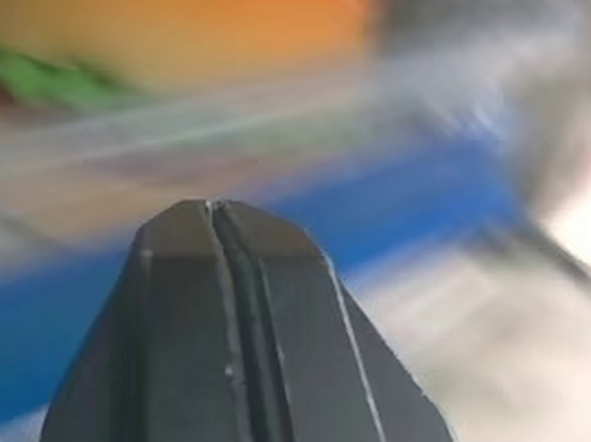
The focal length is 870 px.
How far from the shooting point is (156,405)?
0.207 ft

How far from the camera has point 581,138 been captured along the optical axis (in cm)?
24.3

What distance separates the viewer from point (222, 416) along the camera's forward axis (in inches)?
2.50

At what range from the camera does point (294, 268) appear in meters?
0.078

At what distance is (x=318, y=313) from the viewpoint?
0.074 meters

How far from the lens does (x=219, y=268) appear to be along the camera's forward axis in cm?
7.6

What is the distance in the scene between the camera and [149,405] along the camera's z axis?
0.063 m

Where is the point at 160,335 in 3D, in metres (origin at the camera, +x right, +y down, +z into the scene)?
(-0.011, 0.009, 0.068)

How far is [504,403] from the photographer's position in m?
0.258

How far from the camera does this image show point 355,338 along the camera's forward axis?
0.241 feet
